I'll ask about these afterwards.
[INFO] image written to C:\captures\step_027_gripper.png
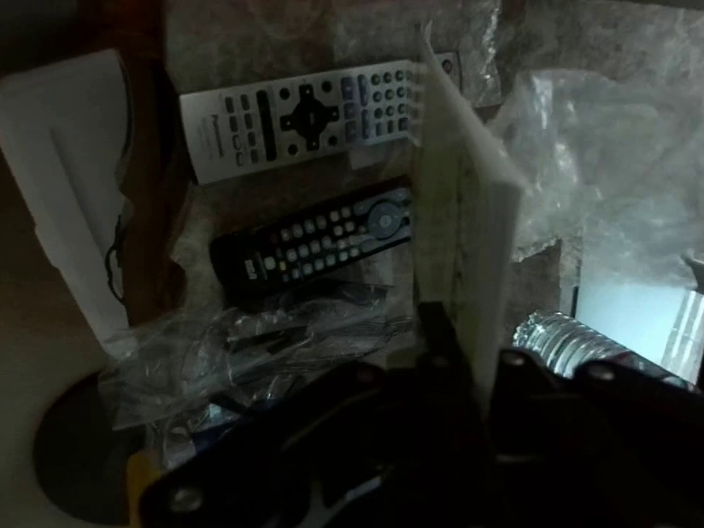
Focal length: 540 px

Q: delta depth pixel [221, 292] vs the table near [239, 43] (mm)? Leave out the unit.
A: 50
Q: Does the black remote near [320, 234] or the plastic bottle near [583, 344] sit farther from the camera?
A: plastic bottle
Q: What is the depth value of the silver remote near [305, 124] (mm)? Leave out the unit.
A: 320
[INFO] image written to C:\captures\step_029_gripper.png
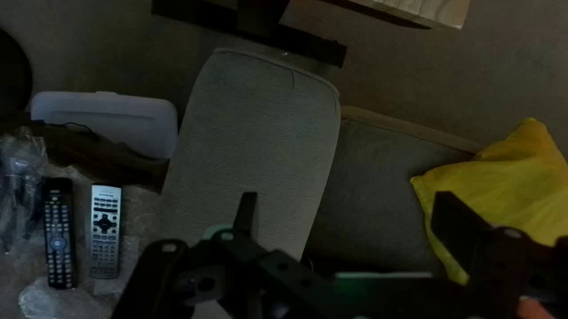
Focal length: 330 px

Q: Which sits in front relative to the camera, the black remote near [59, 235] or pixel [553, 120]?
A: black remote near [59, 235]
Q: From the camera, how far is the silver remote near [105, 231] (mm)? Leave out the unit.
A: 605
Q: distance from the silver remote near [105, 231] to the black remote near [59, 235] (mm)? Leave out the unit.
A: 78
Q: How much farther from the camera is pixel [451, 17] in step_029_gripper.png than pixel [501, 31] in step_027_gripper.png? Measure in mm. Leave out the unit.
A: 201
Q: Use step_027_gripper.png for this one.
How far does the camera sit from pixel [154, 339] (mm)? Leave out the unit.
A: 334
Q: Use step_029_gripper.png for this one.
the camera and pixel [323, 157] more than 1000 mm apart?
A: no
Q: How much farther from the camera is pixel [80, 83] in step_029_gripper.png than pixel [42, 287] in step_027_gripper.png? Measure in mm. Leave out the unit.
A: 240
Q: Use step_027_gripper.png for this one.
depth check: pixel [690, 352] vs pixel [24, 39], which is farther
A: pixel [24, 39]
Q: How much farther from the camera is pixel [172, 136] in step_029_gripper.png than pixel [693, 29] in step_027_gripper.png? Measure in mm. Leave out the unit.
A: 568
